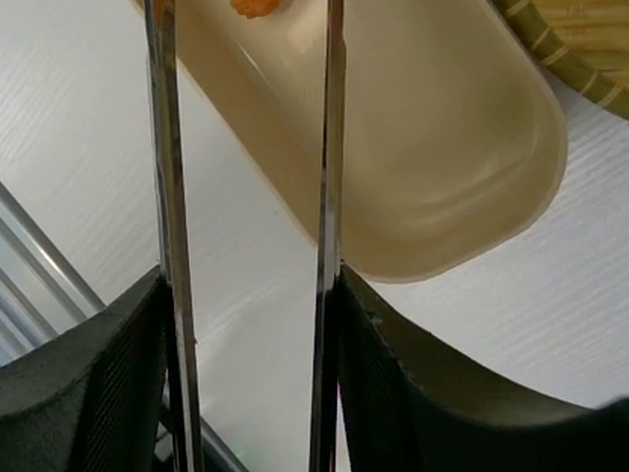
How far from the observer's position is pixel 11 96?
12.02 inches

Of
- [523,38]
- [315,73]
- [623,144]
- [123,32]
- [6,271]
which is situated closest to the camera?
[523,38]

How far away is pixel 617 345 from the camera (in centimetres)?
26.0

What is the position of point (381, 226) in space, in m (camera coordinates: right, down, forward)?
(0.029, -0.005, 0.261)

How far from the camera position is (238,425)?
1.148 feet

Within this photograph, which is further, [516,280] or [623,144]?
[516,280]

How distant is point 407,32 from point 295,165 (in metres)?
0.07

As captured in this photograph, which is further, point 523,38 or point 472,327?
point 472,327

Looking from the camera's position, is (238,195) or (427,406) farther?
(238,195)

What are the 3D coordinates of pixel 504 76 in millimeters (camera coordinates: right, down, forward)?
(71, -60, 224)

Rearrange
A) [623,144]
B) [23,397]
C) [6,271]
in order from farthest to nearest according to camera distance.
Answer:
[6,271], [623,144], [23,397]

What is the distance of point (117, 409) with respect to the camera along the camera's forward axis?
0.09m

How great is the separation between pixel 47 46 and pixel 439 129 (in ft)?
0.65

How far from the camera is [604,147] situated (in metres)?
0.23

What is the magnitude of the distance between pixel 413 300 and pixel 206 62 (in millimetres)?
141

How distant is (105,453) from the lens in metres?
0.08

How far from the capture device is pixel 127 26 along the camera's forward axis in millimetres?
268

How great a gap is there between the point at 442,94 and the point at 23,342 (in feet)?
1.00

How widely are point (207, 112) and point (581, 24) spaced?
0.16 m

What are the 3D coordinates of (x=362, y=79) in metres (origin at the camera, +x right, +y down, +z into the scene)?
(0.020, -0.065, 0.244)

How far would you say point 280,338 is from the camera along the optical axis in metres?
0.31

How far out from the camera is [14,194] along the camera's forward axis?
333 millimetres

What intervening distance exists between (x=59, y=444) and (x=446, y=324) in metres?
0.24
